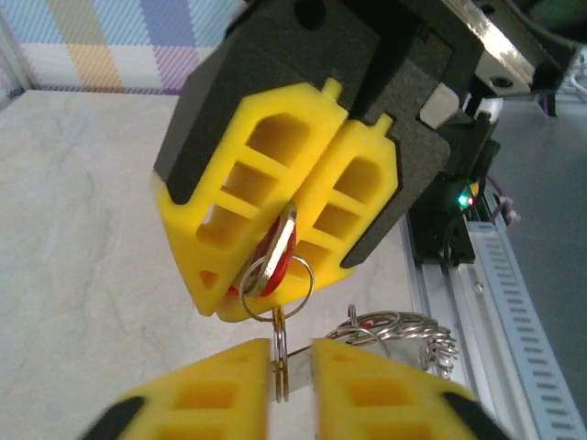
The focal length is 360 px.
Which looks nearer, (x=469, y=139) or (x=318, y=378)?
(x=318, y=378)

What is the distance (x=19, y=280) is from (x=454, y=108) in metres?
0.49

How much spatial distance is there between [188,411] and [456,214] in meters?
0.46

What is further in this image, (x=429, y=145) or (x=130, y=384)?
(x=130, y=384)

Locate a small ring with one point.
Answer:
(279, 367)

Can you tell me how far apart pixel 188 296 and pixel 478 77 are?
362mm

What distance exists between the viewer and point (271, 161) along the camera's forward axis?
7.4 cm

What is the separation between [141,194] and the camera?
50.7 cm

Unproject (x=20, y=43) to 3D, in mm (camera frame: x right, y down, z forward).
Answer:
(-528, -350, 703)

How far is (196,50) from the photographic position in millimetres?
684

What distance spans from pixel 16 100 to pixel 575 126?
1022 millimetres

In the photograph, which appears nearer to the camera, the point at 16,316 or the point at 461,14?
the point at 461,14

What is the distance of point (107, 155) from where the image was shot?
0.57 m

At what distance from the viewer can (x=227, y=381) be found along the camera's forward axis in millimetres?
70

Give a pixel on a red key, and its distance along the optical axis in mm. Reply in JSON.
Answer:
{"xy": [275, 257], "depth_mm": 82}

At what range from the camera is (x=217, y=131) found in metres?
0.07

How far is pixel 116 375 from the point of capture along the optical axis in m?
0.34

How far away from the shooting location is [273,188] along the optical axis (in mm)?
77

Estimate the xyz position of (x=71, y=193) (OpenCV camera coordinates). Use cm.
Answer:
(-30.9, -3.9, 51.0)
